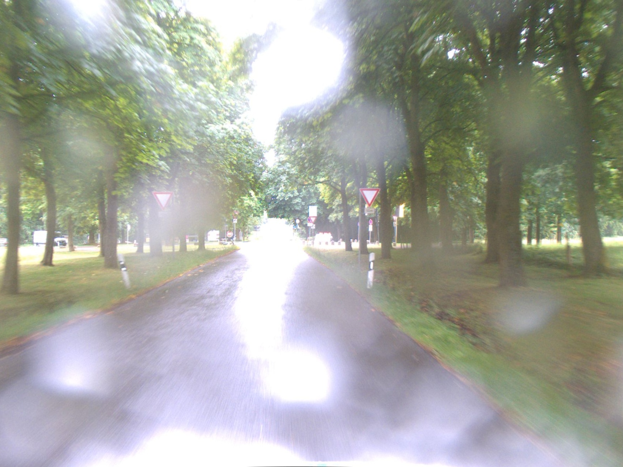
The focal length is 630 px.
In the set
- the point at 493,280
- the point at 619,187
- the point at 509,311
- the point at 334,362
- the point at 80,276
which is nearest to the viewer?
the point at 334,362

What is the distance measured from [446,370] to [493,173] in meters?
24.6

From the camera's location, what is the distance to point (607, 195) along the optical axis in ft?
85.3

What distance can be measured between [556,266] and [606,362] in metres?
17.1

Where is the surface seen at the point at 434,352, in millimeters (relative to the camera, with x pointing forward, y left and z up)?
(8703, -1693, -1561)

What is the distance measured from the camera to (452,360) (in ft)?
25.5

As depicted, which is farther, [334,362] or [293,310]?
[293,310]

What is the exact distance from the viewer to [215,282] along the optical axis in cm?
1817

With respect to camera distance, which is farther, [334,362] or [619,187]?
[619,187]

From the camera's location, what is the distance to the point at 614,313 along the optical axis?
12248mm

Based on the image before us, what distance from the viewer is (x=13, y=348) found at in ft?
29.8

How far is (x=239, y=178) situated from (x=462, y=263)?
20125 millimetres

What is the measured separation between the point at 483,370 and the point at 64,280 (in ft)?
59.6

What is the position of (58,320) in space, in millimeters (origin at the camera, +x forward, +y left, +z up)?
(11076, 4498, -1480)

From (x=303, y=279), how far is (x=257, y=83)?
5776 millimetres

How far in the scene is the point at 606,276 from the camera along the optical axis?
2025 centimetres

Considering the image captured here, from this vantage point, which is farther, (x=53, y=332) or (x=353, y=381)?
(x=53, y=332)

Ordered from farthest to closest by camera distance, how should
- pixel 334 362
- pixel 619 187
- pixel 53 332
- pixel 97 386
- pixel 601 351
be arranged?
pixel 619 187, pixel 53 332, pixel 601 351, pixel 334 362, pixel 97 386

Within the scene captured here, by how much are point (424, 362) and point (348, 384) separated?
1578 millimetres

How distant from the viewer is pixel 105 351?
26.7ft

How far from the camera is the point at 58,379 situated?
22.1 ft

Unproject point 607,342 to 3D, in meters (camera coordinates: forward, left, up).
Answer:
(9.61, -4.47, -1.56)

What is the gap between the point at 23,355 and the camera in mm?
8353
